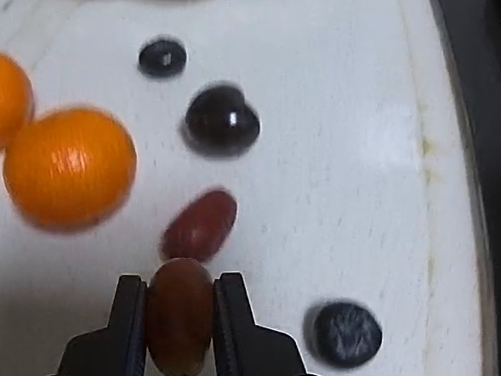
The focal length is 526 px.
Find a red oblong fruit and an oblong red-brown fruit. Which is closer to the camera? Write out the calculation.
Red oblong fruit: pixel (199, 224), depth ≈ 16.9 cm
Oblong red-brown fruit: pixel (181, 316), depth ≈ 10.8 cm
Depths: 10.8 < 16.9
Closer to the camera: oblong red-brown fruit
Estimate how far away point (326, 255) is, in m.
0.175
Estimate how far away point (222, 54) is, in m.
0.257
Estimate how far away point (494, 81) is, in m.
0.231
